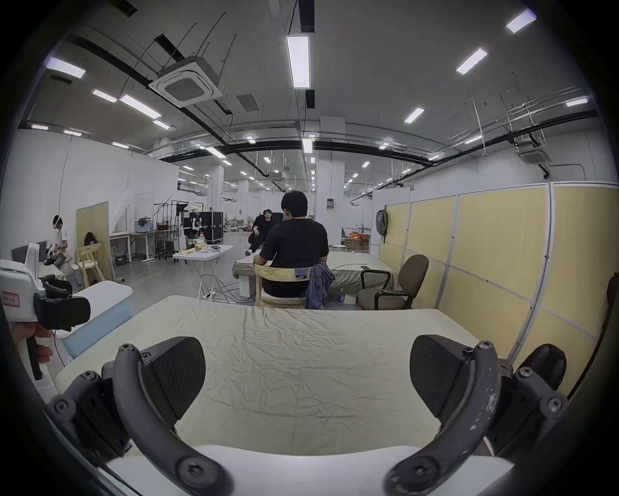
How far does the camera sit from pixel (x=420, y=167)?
I'd estimate 6.377 m.
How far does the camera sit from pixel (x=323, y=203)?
I'd estimate 6.376 m.
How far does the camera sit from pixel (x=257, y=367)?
I'd estimate 0.602 m.
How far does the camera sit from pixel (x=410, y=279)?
I'd estimate 1.394 m.
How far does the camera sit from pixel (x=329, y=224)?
I'd estimate 6.499 m.
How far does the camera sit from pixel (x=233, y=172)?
I'd estimate 7.329 m.
